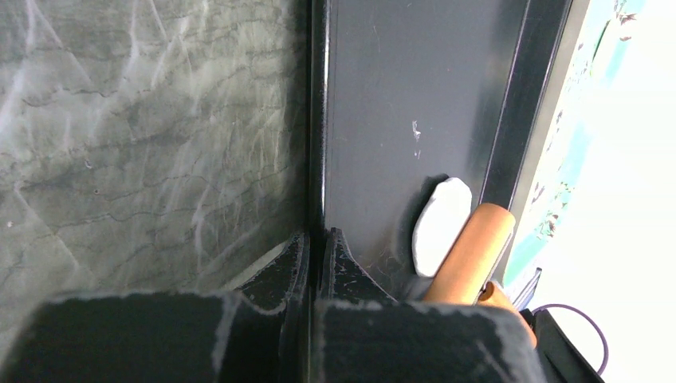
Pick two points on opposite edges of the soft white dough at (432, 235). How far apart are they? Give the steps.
Real size: about 7.6 cm
Opposite edges: (415, 267), (463, 182)
Apparent size = sqrt((463 - 415)^2 + (267 - 182)^2) = 98 px
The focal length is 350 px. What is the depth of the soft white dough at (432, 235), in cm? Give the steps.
Depth = focal length * real size / apparent size = 350 * 7.6 / 98 = 27.1 cm
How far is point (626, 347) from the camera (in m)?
0.69
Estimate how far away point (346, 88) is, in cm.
15.2
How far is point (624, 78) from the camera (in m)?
0.58
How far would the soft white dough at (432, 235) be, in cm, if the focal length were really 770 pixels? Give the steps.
Depth = focal length * real size / apparent size = 770 * 7.6 / 98 = 59.7 cm
